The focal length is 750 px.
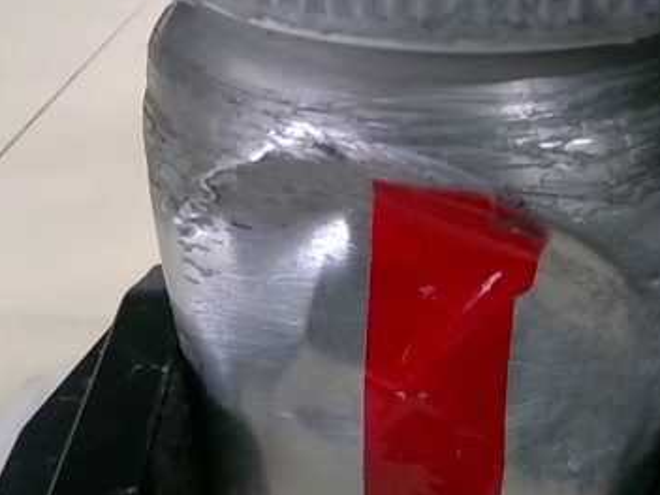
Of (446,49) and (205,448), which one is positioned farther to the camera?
(205,448)

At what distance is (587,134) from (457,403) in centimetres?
2.3

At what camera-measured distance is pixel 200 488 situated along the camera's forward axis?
7.4 centimetres

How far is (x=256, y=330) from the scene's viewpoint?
2.38 inches

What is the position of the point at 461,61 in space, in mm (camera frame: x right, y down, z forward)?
(9, -13, 52)

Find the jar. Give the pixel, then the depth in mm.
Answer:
[431,324], 56 mm

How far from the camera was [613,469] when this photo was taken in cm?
6.4

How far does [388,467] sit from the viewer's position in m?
0.062

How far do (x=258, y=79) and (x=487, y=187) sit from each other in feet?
0.062

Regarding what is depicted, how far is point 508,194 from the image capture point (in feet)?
0.177

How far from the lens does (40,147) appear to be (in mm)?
373

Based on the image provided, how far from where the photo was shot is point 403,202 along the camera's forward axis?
5.4 cm

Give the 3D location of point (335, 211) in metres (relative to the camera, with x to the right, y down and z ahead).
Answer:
(0.000, -0.003, 0.056)

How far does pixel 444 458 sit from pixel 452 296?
0.014 meters

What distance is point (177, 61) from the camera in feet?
0.194
